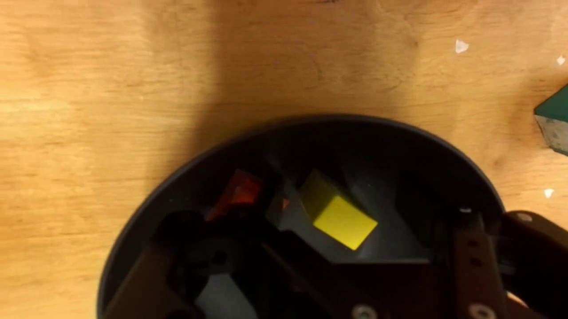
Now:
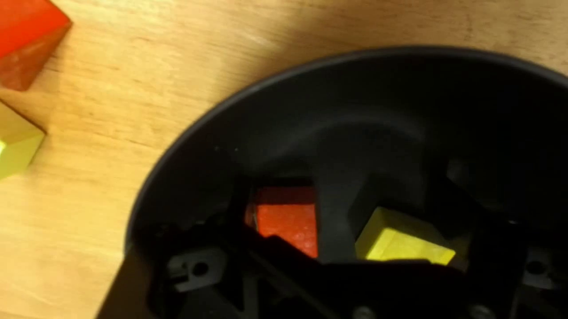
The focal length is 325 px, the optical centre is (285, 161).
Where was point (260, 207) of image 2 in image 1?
moved
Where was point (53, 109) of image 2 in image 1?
out of view
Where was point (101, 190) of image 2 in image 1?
[48, 287]
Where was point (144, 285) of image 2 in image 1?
on the gripper
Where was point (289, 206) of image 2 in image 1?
moved
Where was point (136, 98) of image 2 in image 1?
[60, 194]
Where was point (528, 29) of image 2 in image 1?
[361, 60]
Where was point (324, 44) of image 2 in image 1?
[211, 108]
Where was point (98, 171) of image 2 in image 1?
[40, 270]
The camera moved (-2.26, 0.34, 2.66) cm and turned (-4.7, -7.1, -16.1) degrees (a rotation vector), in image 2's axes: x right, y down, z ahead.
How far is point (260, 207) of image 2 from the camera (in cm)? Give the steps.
In image 1: it moved, so can't triangulate
Depth by eye ≈ 14.8 cm
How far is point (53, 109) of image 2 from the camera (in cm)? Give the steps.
In image 1: out of view, so can't triangulate
Depth by eye ≈ 15.9 cm
